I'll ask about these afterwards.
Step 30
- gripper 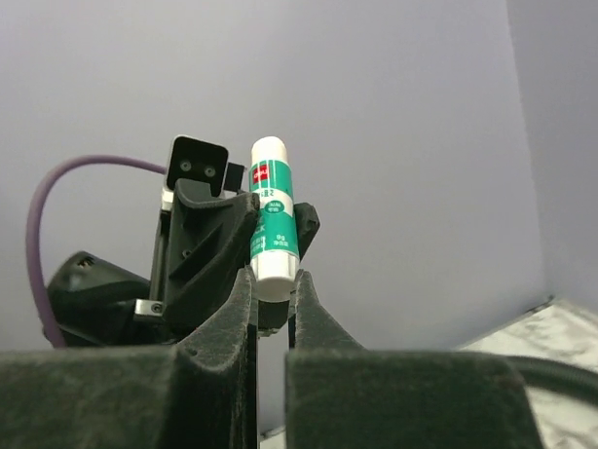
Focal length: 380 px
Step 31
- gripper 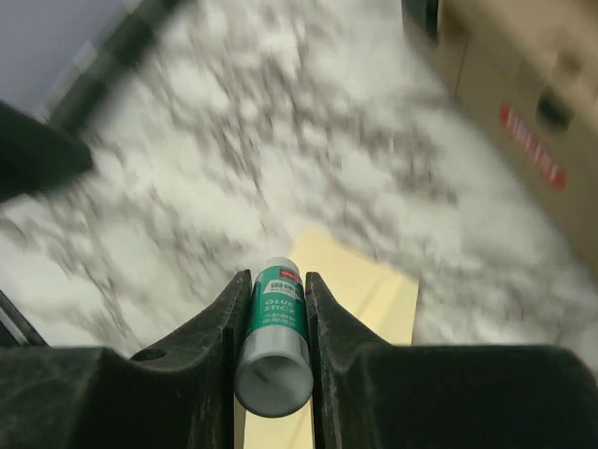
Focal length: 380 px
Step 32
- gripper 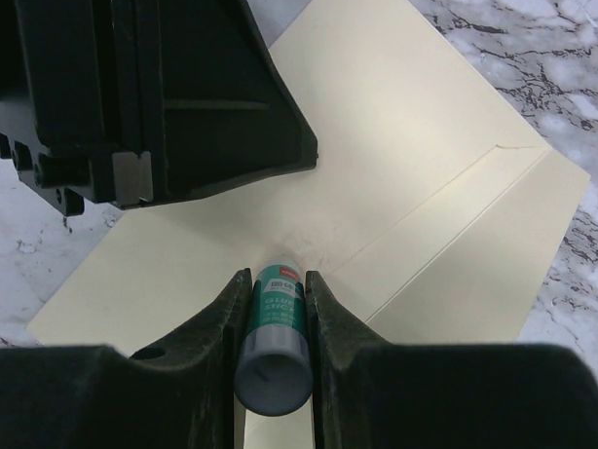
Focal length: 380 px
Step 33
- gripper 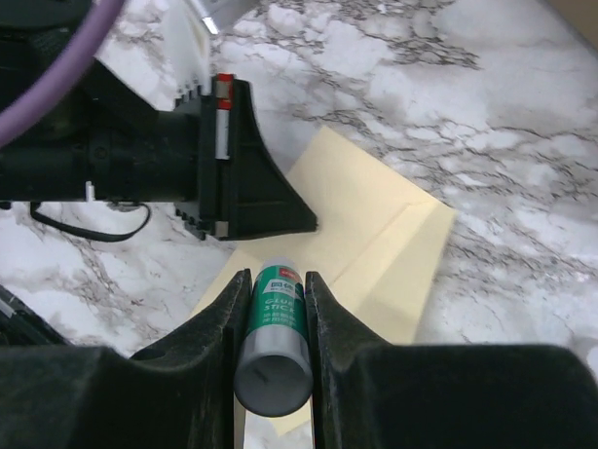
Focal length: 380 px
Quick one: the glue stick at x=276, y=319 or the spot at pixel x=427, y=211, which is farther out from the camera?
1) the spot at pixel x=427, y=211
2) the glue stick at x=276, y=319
1

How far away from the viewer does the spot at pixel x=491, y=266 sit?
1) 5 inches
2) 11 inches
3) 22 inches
2

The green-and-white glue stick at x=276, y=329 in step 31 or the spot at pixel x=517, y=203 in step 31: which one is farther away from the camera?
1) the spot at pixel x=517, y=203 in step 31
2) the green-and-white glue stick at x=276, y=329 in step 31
1

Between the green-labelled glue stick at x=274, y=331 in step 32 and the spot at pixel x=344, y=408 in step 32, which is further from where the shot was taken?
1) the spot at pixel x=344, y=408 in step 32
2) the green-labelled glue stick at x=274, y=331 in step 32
2

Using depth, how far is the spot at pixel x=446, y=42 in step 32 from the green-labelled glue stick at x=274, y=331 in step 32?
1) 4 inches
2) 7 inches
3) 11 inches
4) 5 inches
4

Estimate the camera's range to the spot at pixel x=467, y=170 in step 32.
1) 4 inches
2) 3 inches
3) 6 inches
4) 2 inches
3

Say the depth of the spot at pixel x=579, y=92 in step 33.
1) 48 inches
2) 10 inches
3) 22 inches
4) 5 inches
2

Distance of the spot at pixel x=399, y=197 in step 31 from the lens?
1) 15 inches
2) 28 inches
1

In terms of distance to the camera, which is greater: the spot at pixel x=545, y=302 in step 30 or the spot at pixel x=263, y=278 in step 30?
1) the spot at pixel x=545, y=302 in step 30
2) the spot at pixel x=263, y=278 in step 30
1

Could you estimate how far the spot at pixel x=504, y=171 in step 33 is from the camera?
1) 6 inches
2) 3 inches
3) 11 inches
3

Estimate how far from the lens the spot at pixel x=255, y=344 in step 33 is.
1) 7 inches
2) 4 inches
2

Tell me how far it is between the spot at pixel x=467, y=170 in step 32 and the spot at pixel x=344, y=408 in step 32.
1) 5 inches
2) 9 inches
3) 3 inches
1

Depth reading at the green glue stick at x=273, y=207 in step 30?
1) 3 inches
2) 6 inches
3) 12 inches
2

